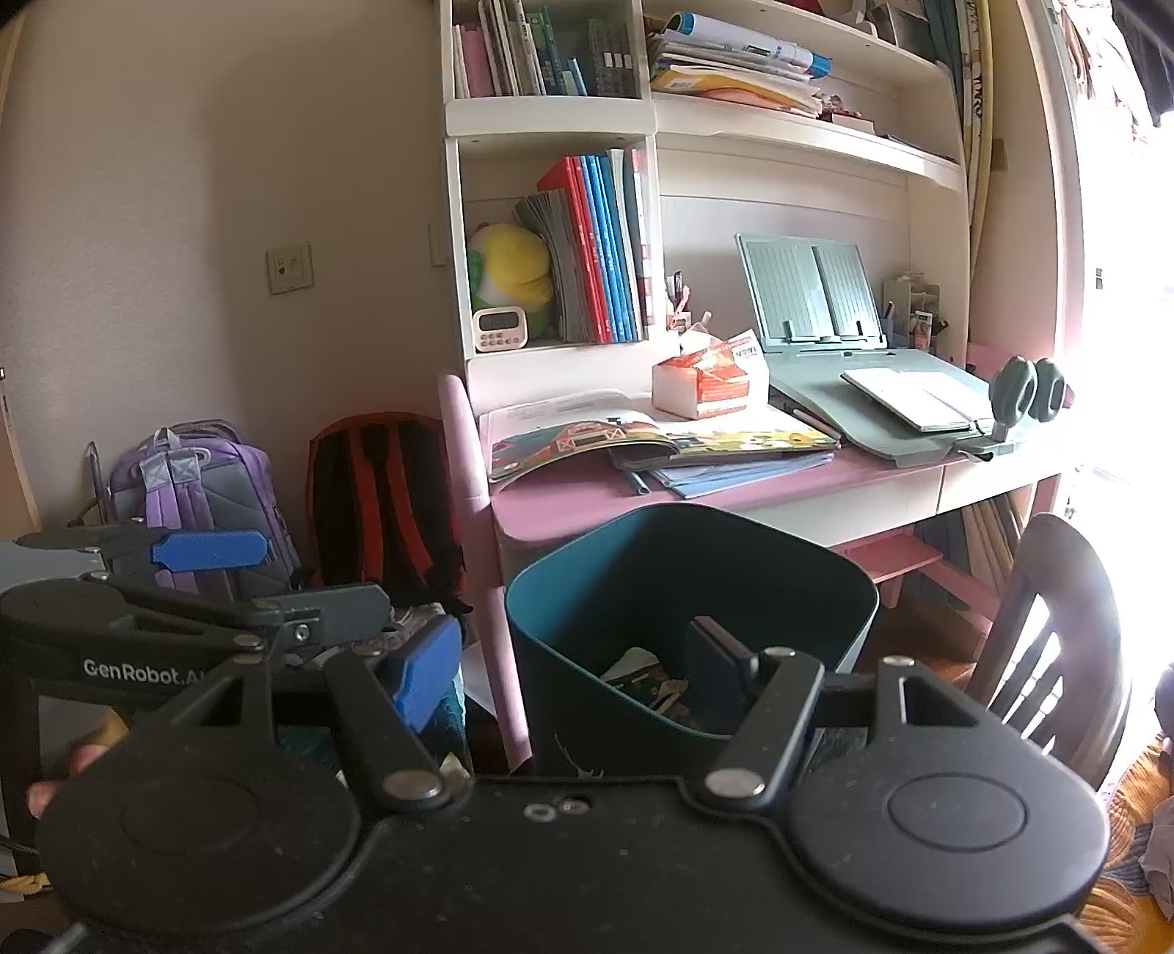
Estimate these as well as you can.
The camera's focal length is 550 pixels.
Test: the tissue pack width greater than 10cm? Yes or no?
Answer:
no
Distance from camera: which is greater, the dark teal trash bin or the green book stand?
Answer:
the green book stand
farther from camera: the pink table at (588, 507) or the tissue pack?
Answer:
the tissue pack
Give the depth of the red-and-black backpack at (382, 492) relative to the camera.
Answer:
about 90cm
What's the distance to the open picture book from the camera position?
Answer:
about 52cm
